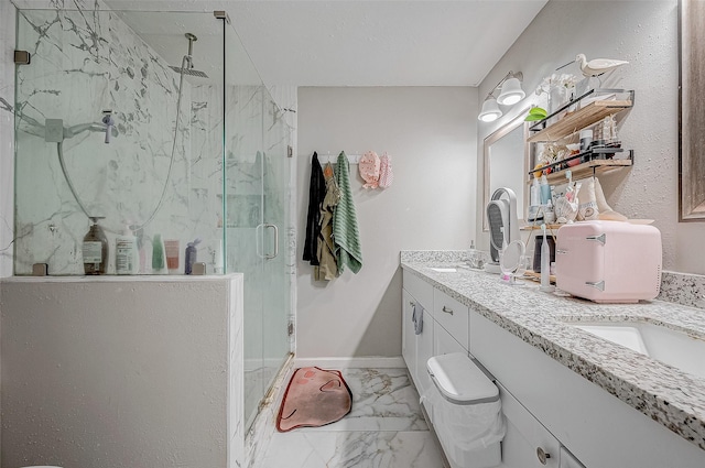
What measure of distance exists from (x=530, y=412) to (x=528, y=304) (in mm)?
333

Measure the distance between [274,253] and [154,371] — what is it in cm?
95

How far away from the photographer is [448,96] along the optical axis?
239cm

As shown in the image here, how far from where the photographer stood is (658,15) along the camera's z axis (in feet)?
3.26

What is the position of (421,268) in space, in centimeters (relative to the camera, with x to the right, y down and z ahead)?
(48, 24, 200)

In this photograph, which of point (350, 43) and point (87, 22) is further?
point (350, 43)

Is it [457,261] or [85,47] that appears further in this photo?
[457,261]

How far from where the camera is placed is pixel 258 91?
1.68 metres

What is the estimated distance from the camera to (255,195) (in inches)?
62.5

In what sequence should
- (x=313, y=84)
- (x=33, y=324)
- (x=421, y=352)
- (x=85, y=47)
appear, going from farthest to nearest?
(x=313, y=84), (x=421, y=352), (x=85, y=47), (x=33, y=324)

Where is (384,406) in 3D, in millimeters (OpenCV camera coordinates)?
(205, 1092, 1801)

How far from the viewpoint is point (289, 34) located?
1777mm

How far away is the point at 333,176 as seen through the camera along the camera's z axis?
91.2 inches

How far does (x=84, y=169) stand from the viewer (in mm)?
1105

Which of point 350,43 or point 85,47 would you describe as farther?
point 350,43

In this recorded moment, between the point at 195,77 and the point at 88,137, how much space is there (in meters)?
0.47

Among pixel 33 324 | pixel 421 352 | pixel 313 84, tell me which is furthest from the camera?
pixel 313 84

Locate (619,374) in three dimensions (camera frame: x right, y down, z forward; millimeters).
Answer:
(413, 218, 441)

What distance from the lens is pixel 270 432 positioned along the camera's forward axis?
5.06ft

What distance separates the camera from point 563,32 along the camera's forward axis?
1432 millimetres

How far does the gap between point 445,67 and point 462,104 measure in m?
0.40

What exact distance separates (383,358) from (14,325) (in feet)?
6.94

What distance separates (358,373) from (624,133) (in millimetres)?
2139
